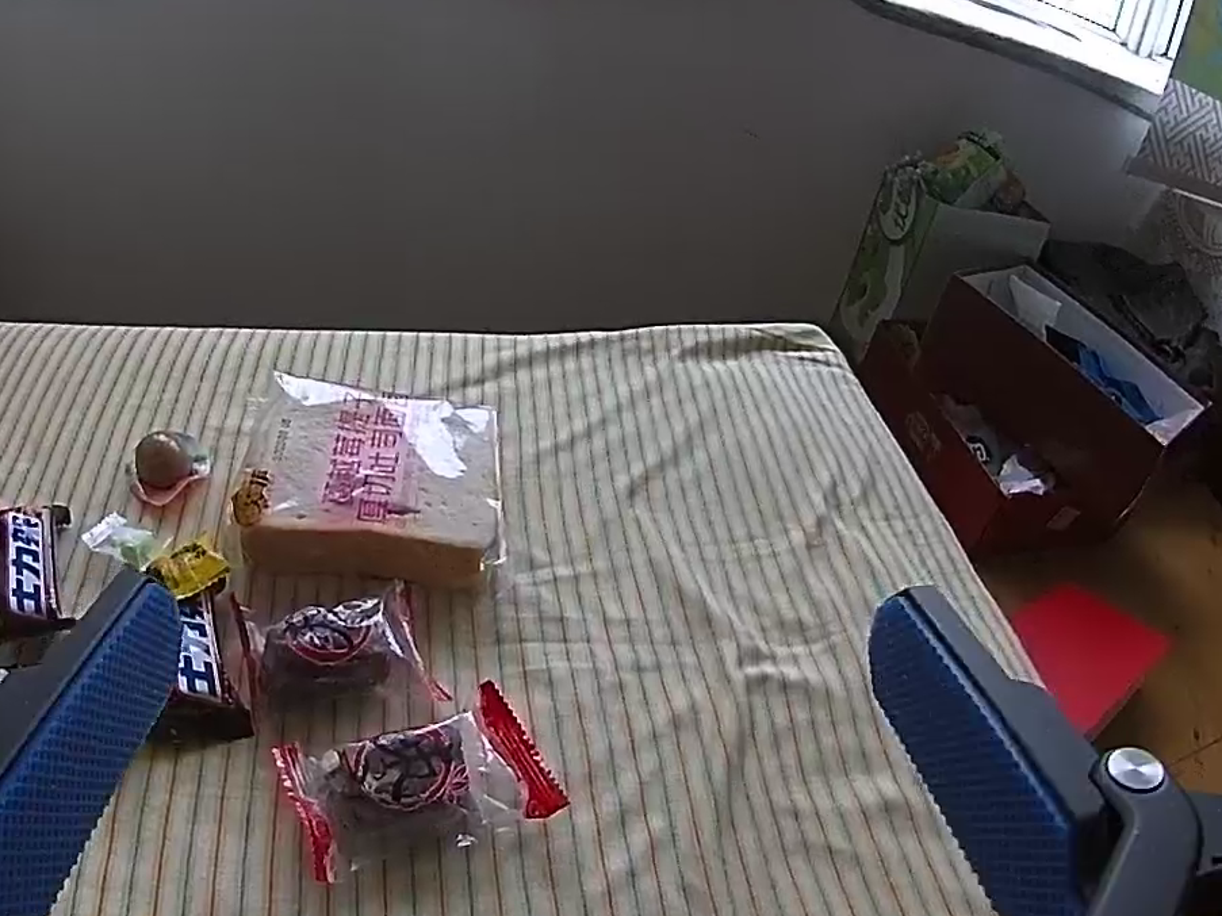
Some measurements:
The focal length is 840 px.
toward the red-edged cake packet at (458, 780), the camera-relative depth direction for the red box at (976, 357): closer
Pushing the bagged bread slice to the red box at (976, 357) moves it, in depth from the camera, farther
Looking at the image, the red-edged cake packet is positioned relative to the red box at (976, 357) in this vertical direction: down.
